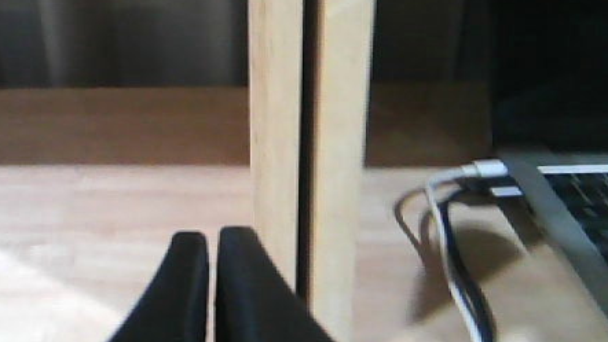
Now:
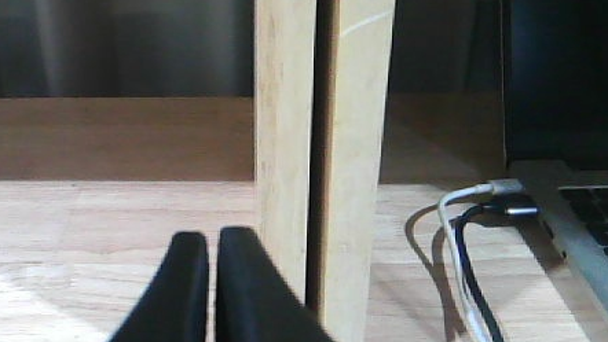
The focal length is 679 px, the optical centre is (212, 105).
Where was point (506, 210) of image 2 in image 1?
[490, 192]
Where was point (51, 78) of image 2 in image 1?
[53, 70]
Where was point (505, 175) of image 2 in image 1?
[490, 157]
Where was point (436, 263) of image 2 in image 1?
[423, 241]
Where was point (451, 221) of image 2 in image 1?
[437, 202]
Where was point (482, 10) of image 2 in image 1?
[471, 3]
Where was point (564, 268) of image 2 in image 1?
[544, 244]
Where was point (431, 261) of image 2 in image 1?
[418, 239]
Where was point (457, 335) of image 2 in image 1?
[441, 306]
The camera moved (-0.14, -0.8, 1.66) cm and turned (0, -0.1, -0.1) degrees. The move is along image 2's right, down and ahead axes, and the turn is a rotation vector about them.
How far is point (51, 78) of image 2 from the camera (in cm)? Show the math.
Same point in image 1: (53, 70)
Lens distortion: small
Corrected for the turn = (53, 70) rotated by (0, 0.1, 0.1) degrees = (54, 70)
Shift in y = 70 - 78 = -8 px, too small to triangulate
Estimated depth ≈ 63.7 cm
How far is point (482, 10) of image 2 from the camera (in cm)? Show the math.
Same point in image 1: (471, 3)
Lens distortion: small
Corrected for the turn = (471, 3) rotated by (0, 0.1, 0.1) degrees = (473, 3)
Shift in x = 473 - 482 = -9 px, too small to triangulate
Estimated depth ≈ 57.0 cm
